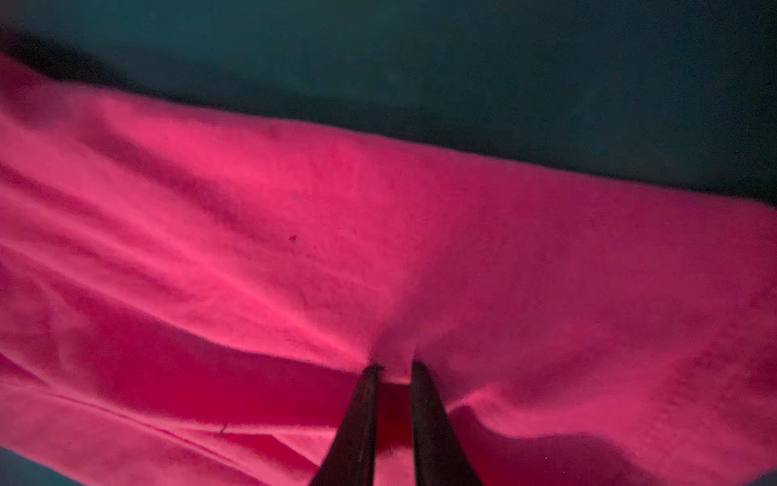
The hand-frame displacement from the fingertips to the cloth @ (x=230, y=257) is 4.7 cm left, 4.4 cm up and 1.0 cm forward.
